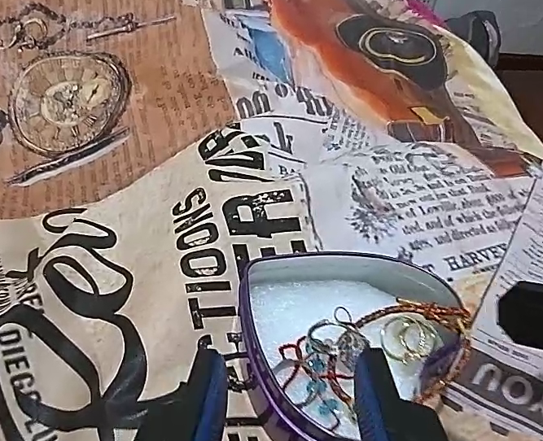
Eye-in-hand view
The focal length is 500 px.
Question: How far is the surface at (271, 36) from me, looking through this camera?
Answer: About 23.0 inches.

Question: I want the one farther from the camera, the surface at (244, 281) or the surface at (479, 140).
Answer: The surface at (479, 140) is the farther one.

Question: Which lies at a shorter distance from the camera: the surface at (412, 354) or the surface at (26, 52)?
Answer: Going with the surface at (412, 354).

